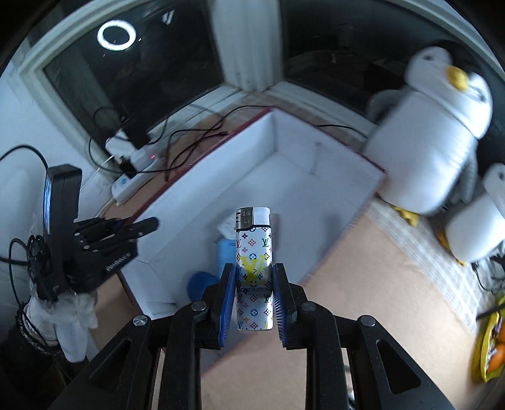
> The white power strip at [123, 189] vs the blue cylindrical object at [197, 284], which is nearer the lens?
blue cylindrical object
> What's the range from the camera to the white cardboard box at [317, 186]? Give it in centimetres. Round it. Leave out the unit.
30
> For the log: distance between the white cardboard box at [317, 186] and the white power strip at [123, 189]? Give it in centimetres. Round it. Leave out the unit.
36
